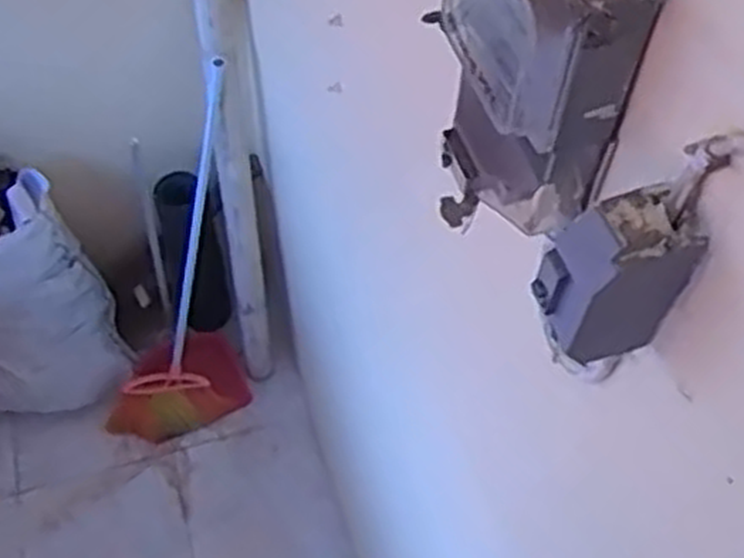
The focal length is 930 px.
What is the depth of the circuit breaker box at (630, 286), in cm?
53.9
